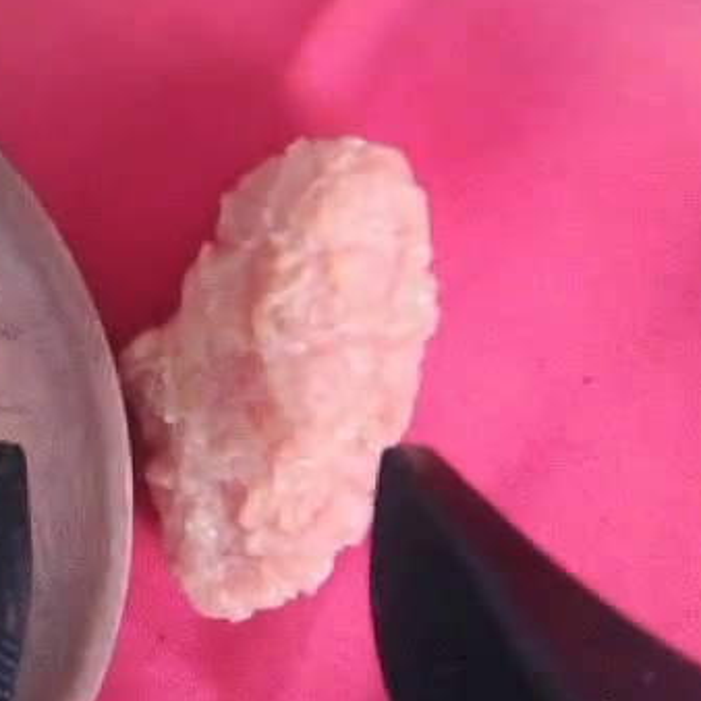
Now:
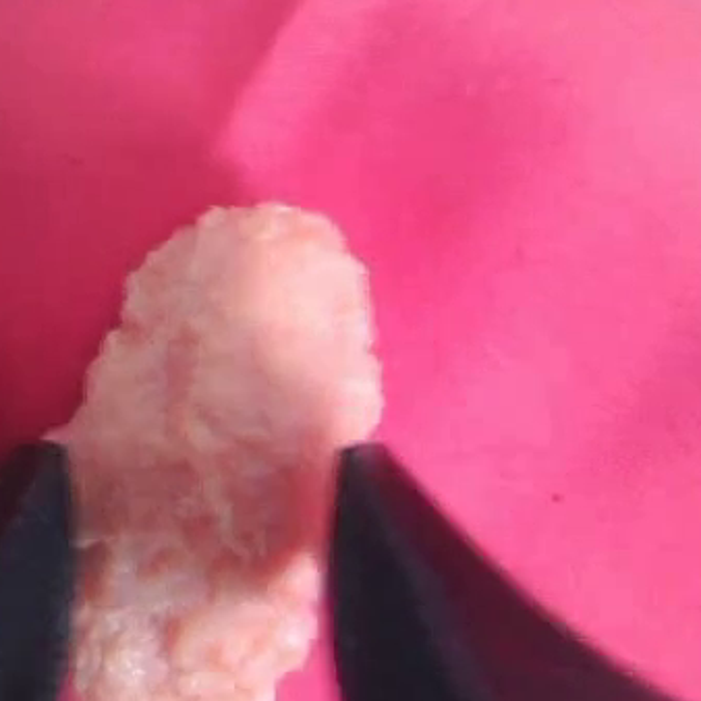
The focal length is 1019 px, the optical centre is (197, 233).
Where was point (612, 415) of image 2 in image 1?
[637, 308]
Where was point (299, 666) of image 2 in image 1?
moved
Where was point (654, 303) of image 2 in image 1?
[676, 210]
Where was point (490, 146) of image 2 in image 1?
[535, 72]
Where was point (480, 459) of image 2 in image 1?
[520, 345]
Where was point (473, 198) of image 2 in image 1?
[519, 117]
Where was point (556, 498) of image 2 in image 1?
[586, 379]
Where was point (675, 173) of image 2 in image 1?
[697, 96]
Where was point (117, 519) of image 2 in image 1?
moved
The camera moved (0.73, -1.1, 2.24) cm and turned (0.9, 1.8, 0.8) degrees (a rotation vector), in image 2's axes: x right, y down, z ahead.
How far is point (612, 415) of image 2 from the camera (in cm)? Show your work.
Same point in image 1: (637, 308)
Lens distortion: small
Without the rotation = (637, 308) rotated by (-0.9, -1.8, -0.8) degrees = (601, 317)
Parallax in y = 317 - 415 = -98 px
Pixels from centre = 317 - 233 = 84 px
Depth = (focal length * move down - pixels from centre * move ahead) / parallax = (1019 * (-1.1) - 84 * 2.24) / (-98) = (-1120.9 - 188.16) / (-98) = -1309.06 / (-98) = 13.4 cm
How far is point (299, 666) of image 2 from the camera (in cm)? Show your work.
Same point in image 1: it moved, so can't triangulate
Depth by eye ≈ 8.7 cm
